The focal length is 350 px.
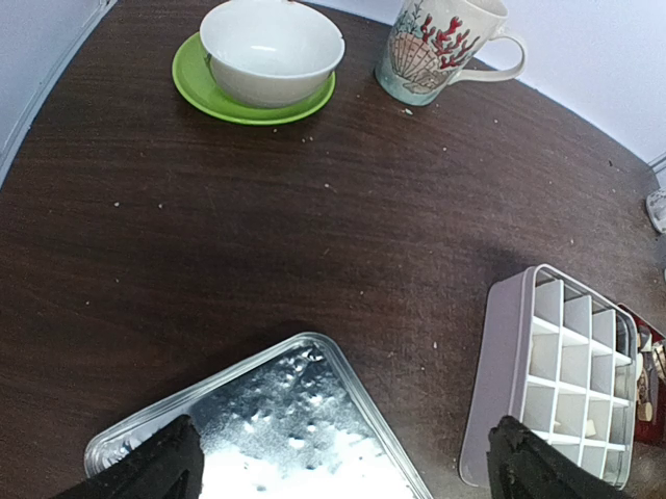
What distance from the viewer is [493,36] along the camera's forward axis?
0.863 feet

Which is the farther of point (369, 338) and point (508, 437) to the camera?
point (369, 338)

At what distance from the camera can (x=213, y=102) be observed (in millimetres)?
257

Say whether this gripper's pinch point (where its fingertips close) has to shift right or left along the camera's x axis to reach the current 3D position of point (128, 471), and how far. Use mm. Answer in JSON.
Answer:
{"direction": "left", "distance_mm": 49}

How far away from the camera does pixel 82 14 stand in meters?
0.272

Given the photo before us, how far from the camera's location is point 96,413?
0.554 ft

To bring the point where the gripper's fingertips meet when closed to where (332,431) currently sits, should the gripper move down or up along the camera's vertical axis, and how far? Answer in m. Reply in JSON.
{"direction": "down", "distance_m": 0.060}

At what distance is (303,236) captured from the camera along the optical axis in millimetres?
256

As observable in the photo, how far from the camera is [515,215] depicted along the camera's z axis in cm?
34.3

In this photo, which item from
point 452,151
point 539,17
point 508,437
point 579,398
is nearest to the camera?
point 508,437

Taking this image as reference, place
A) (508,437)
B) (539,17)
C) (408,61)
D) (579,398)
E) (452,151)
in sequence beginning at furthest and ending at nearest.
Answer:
(539,17), (452,151), (408,61), (579,398), (508,437)

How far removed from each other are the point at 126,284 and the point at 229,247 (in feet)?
0.252

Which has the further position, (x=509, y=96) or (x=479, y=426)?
(x=509, y=96)

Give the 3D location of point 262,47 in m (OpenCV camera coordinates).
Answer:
(-0.073, -0.194, 0.275)

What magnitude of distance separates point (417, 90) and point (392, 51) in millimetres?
49

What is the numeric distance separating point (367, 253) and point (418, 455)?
15.9 cm

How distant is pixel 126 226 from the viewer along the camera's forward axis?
21.5 cm

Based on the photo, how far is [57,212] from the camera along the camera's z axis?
199 millimetres

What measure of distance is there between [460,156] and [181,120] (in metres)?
0.275

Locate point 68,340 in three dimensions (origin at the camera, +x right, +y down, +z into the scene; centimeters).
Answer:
(-17.9, 5.3, 17.7)

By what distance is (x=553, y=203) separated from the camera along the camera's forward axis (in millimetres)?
378

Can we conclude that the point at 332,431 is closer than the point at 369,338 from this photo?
Yes

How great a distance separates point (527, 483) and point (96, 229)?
10.78 inches

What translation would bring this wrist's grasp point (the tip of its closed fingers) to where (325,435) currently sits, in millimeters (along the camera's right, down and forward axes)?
(-12, 62, 116)

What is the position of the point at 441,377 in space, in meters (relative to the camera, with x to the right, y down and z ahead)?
(0.077, 0.091, 0.252)

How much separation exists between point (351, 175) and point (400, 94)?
0.410ft

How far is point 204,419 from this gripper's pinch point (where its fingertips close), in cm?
13.7
